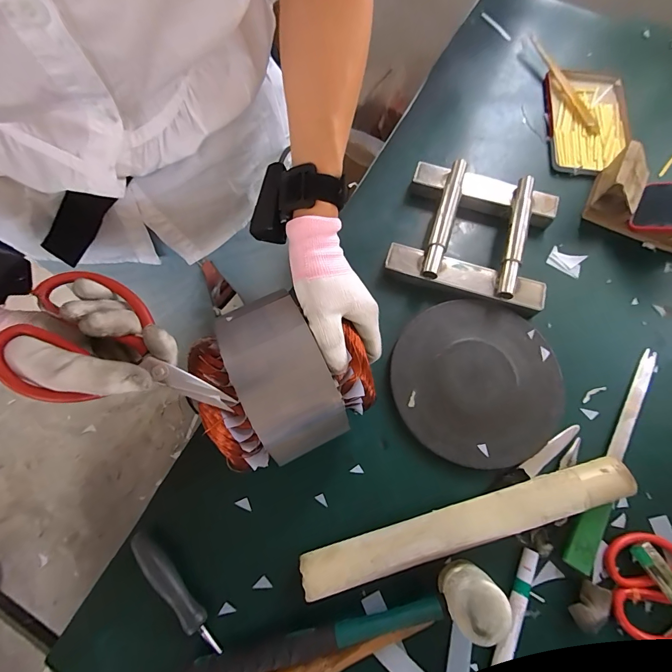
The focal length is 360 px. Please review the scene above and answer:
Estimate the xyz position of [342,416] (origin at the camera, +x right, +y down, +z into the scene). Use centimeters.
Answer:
(0.6, 6.8, 30.5)

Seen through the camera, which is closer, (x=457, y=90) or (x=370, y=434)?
(x=370, y=434)

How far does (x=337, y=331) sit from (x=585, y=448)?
331 mm

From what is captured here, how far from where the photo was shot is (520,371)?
16.72 inches

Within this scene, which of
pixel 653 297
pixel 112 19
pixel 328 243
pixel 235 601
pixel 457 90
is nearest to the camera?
pixel 112 19

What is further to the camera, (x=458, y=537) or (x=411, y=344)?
(x=411, y=344)

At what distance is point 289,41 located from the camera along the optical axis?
28.4 cm

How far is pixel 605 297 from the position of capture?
1.564 feet

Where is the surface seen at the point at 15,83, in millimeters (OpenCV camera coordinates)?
(-160, -126, 179)

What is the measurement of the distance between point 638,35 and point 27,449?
1716 mm

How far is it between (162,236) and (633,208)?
0.569m

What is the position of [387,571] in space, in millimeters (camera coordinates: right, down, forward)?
(47, 218, 333)

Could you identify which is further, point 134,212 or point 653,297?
point 653,297

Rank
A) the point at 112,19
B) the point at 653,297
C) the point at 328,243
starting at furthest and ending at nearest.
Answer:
the point at 653,297
the point at 328,243
the point at 112,19

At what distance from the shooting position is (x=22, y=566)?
0.965m

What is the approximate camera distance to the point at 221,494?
0.403 metres

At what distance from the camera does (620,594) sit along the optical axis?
14.04 inches

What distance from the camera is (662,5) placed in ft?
2.534

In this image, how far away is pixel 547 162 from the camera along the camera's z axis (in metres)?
0.534

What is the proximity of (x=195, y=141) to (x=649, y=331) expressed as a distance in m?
0.557

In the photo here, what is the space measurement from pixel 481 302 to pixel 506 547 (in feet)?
0.897

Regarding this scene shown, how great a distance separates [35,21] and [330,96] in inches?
7.29

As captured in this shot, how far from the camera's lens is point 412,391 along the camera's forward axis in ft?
1.356
